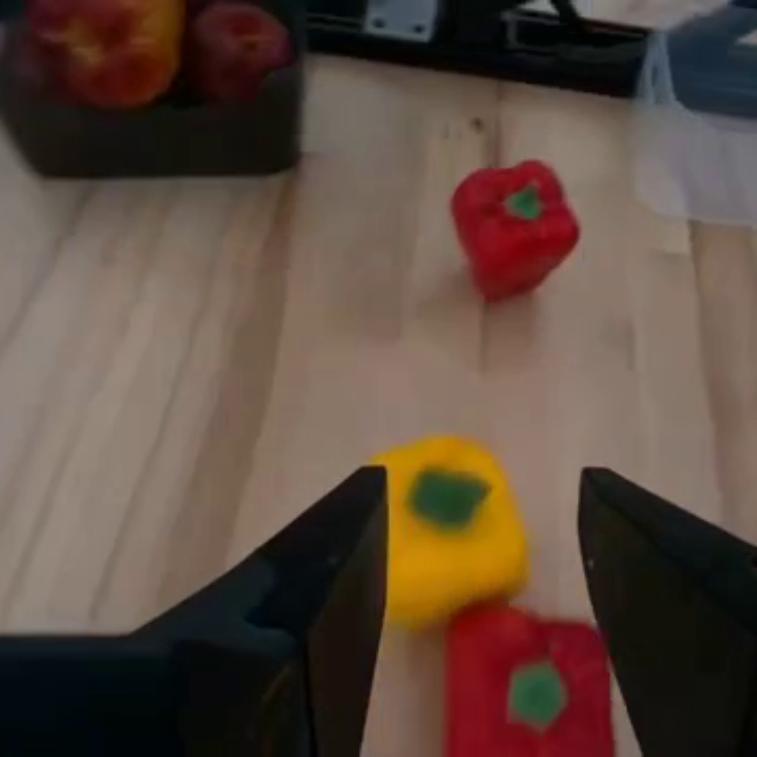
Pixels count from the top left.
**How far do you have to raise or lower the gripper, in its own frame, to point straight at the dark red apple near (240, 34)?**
up: 0.112m

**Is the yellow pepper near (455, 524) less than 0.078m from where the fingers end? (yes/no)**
no

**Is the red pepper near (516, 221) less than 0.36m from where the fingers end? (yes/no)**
yes

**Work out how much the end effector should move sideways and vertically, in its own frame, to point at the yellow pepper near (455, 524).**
left: 0.001m, down: 0.083m

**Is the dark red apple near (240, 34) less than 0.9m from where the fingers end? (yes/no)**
yes

